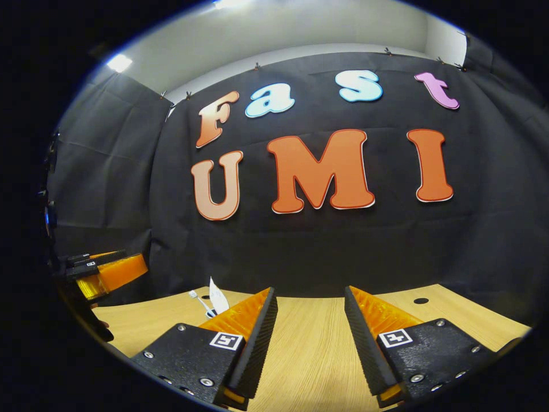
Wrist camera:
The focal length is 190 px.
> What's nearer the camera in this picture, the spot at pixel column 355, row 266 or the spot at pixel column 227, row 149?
the spot at pixel column 355, row 266
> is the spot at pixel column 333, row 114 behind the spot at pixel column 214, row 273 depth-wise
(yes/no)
no
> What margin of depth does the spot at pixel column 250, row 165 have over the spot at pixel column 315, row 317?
around 5.8 inches
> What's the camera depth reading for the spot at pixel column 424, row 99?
around 14.9 inches
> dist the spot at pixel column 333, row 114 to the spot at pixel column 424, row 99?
around 14.8 inches
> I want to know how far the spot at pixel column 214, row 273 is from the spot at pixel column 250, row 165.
around 19.1 inches
